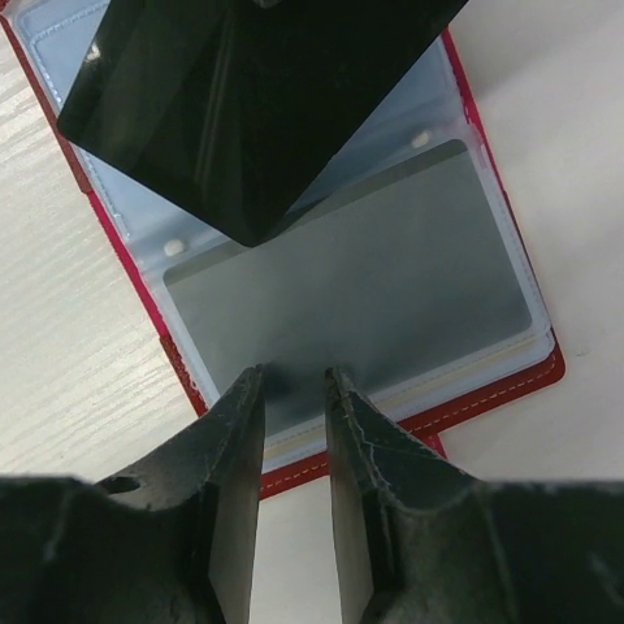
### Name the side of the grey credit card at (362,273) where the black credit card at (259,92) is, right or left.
left

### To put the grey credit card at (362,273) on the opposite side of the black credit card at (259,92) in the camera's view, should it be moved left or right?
left

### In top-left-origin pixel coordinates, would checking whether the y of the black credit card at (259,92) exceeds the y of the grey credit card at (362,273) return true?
no

